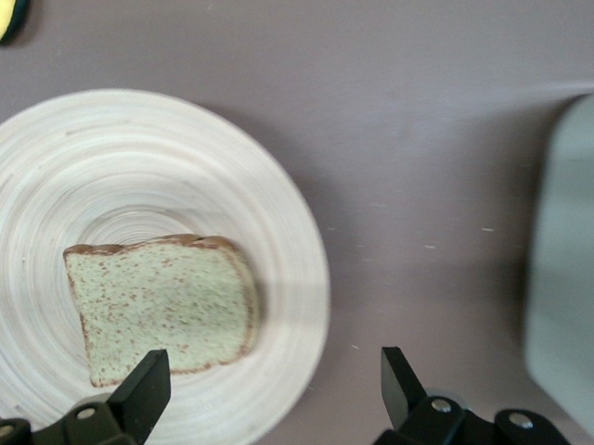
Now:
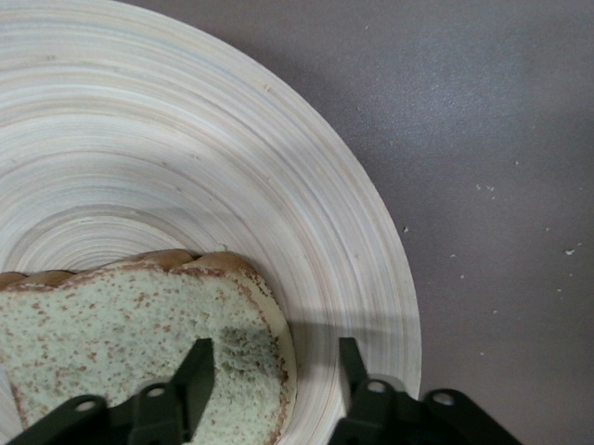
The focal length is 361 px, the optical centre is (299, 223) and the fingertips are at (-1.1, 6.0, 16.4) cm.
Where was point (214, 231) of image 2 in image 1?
[213, 223]
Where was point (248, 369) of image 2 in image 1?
[229, 306]
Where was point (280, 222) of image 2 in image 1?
[252, 219]
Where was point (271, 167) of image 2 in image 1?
[247, 187]
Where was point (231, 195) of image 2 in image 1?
[224, 202]
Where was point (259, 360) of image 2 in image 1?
[236, 300]
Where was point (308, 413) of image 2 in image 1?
[265, 338]
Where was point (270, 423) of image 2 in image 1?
[241, 340]
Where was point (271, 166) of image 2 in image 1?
[247, 187]
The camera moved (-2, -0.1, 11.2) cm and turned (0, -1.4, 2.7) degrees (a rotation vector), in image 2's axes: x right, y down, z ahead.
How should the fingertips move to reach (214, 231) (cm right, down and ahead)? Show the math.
Match in image 1: (213, 223)
Lens distortion: small
Corrected for the turn = (213, 223) rotated by (0, 1.4, -2.7) degrees = (222, 227)
Disparity in x = 222 - 214 = 8 px, too small to triangulate
Depth by eye ≈ 16.9 cm
Right of the camera = (x - centre x) * depth / focal length = (214 - 299) * 16.9 / 361 = -4.0 cm
Down from the camera = (y - centre y) * depth / focal length = (231 - 223) * 16.9 / 361 = 0.4 cm
From the fingertips = (right, down, depth) - fingertips = (-4.0, 0.4, 16.9) - (-1.1, 6.0, 16.4) = (-2.9, -5.6, 0.5) cm
Would the fingertips close on that exact spot? no
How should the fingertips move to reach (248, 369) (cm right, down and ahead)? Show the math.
Match in image 1: (229, 306)
Lens distortion: small
Corrected for the turn = (229, 306) rotated by (0, 1.4, -2.7) degrees = (242, 309)
Disparity in y = 309 - 369 = -60 px
Pixels from centre = 309 - 223 = 86 px
Depth = (focal length * move down - pixels from centre * move ahead) / disparity = (361 * (-0.1) - 86 * 11.2) / (-60) = (-36.1 - 963.2) / (-60) = -999.3 / (-60) = 16.7 cm
Right of the camera = (x - centre x) * depth / focal length = (248 - 299) * 16.7 / 361 = -2.4 cm
Down from the camera = (y - centre y) * depth / focal length = (369 - 223) * 16.7 / 361 = 6.8 cm
From the fingertips = (right, down, depth) - fingertips = (-2.4, 6.8, 16.7) - (-1.1, 6.0, 16.4) = (-1.3, 0.8, 0.3) cm
Would the fingertips close on that exact spot? yes
